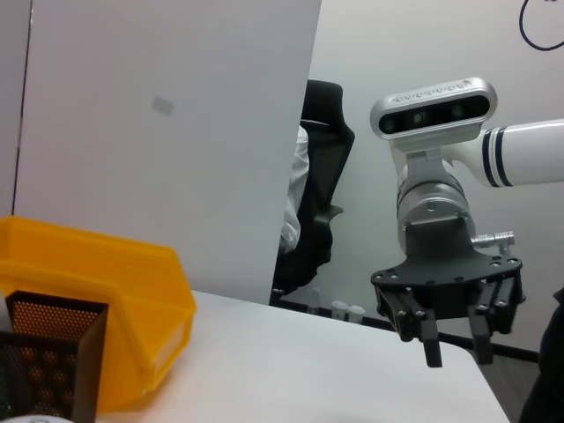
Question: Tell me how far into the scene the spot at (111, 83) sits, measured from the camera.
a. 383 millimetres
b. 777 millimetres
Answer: b

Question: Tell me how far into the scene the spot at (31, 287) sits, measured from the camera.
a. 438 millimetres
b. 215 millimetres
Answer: a

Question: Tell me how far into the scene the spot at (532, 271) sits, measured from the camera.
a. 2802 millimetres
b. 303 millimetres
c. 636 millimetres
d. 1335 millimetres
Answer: a

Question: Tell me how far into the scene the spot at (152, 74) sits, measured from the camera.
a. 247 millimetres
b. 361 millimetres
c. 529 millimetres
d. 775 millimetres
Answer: d

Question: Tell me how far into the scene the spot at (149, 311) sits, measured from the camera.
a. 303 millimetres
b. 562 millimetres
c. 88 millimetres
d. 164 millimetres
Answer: b

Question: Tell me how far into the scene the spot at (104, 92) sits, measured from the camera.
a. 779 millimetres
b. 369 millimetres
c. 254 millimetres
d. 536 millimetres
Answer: a

